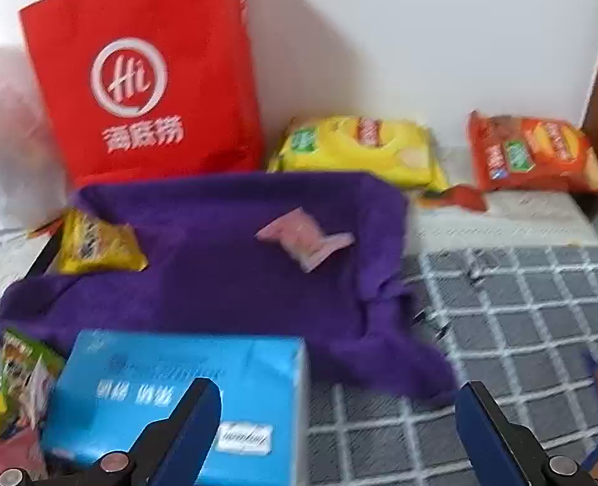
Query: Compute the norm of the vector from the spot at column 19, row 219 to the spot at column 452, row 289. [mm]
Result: 523 mm
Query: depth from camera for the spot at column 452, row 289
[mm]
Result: 304 mm
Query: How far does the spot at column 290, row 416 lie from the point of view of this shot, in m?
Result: 0.183 m
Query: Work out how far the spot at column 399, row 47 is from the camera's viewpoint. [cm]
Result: 43.5 cm
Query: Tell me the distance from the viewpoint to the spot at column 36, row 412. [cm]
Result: 17.8 cm
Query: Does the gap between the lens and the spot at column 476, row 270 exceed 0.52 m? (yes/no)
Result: no
